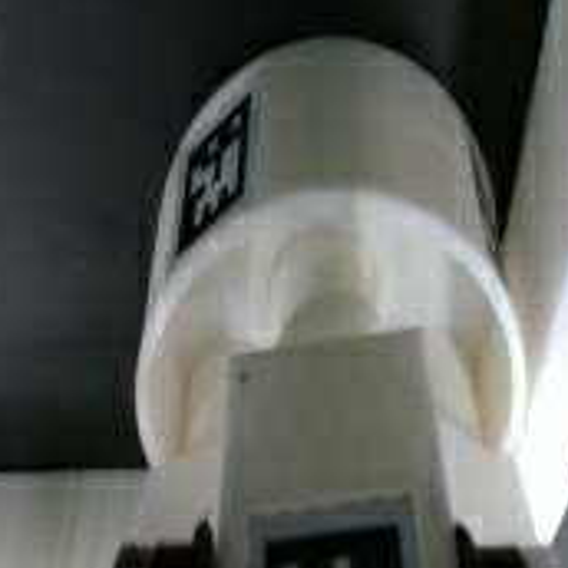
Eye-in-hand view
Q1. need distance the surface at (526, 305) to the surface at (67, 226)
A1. about 12.8 cm

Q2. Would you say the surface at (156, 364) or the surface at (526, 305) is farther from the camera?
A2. the surface at (526, 305)

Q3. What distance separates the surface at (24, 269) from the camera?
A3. about 16.4 cm

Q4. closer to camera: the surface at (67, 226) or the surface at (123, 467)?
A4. the surface at (67, 226)

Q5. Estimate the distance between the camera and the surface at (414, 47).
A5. about 12.5 cm

